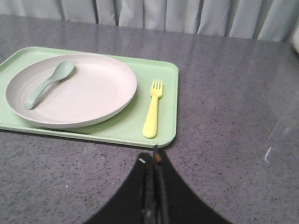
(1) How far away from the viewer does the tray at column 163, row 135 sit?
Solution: Around 36.6 cm.
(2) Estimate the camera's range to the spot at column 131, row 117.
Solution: That's 39.5 cm.
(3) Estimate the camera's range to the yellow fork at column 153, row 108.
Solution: Estimated at 40.9 cm.
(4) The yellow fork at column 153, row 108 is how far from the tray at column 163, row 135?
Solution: It's about 6.3 cm.
